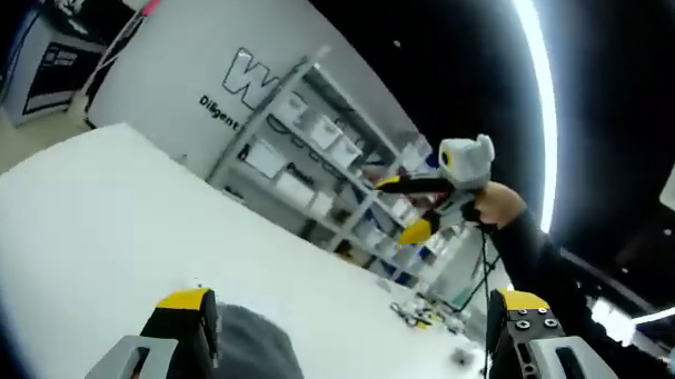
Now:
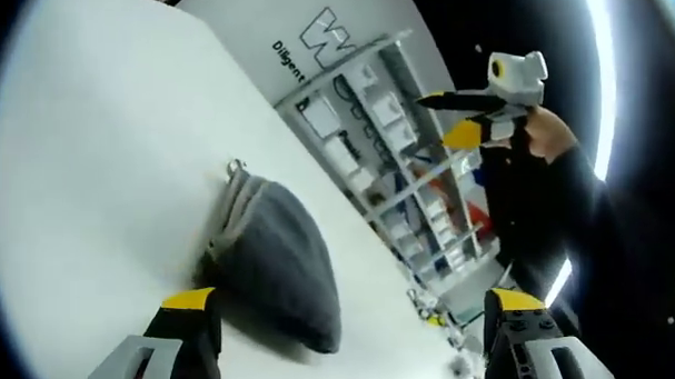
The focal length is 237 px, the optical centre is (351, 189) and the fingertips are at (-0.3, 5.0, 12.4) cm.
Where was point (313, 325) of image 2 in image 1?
out of view
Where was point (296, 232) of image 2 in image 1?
[250, 344]
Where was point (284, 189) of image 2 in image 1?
[236, 308]
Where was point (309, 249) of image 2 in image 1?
[264, 352]
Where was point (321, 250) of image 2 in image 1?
[278, 341]
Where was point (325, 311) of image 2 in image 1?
out of view
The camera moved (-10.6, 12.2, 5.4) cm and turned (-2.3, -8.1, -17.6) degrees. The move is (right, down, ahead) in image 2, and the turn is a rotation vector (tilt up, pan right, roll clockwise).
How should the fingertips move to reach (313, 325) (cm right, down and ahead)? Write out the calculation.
Match in image 1: out of view, so can't triangulate
Depth ≈ 17.6 cm
Right of the camera ≈ -3.2 cm
Down from the camera ≈ 11.5 cm
Offset = (right, down, depth) - fingertips = (-3.2, 11.5, 17.6) - (-0.3, 5.0, 12.4) = (-2.9, 6.5, 5.2) cm
Between the fingers? no
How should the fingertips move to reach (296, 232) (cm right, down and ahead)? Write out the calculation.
Match in image 1: (250, 344)
Lens distortion: too large to triangulate
Depth ≈ 24.5 cm
Right of the camera ≈ -5.8 cm
Down from the camera ≈ 4.6 cm
Offset = (right, down, depth) - fingertips = (-5.8, 4.6, 24.5) - (-0.3, 5.0, 12.4) = (-5.5, -0.4, 12.1) cm
Between the fingers? no
